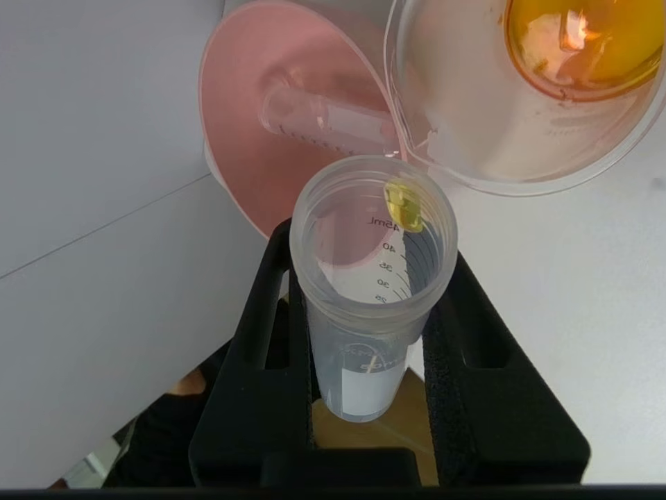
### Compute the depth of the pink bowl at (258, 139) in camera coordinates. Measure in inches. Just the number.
11.9

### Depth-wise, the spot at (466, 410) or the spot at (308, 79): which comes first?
spot at (466, 410)

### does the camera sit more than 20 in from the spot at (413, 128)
No

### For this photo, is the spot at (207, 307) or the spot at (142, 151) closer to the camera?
spot at (142, 151)

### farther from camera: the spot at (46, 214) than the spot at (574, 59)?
Yes

